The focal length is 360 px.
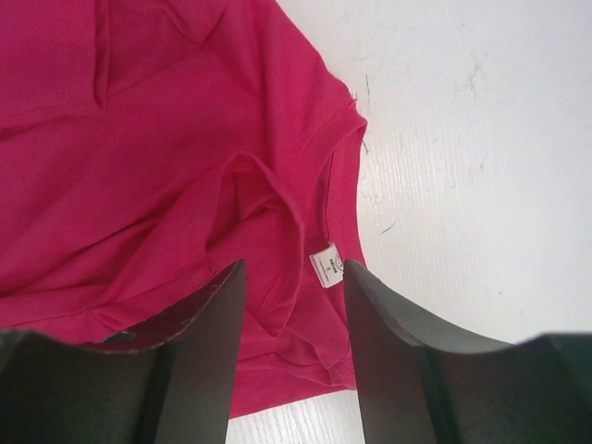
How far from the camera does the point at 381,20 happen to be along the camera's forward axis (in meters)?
0.252

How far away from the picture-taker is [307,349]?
267mm

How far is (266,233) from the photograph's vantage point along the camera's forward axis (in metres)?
0.245

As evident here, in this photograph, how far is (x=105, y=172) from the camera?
0.711 ft

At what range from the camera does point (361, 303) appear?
3.90 inches

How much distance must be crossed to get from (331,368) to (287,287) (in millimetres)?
69

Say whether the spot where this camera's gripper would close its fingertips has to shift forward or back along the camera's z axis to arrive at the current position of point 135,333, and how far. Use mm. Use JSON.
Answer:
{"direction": "back", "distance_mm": 72}

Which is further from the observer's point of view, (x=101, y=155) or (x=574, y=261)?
(x=574, y=261)

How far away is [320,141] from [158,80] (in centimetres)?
10.6

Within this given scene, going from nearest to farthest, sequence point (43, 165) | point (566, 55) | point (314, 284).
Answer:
point (43, 165) < point (314, 284) < point (566, 55)

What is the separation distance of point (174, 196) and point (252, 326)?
10.3cm

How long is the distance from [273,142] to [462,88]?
155 mm

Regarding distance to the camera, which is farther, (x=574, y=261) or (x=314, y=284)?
(x=574, y=261)

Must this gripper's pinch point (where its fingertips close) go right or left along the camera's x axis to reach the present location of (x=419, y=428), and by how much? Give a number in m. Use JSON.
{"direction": "right", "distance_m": 0.021}

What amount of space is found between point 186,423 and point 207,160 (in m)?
0.189

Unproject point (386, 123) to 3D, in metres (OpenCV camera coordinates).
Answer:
(0.063, -0.074, 0.266)

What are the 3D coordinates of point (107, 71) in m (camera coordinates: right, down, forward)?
(-0.108, -0.085, 0.202)

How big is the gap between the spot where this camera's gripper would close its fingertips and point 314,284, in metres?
0.111

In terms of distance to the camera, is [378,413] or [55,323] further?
[55,323]

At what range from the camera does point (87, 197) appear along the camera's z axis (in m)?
0.217

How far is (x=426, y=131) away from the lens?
10.85 inches

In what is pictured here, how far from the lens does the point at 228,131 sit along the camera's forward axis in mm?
236

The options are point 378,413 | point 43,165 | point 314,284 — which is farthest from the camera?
point 314,284

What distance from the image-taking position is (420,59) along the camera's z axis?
26.4cm

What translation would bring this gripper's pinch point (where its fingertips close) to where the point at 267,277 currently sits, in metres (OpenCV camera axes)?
(-0.021, 0.019, 0.103)

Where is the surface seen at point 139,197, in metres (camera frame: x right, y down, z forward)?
(-0.102, -0.017, 0.227)
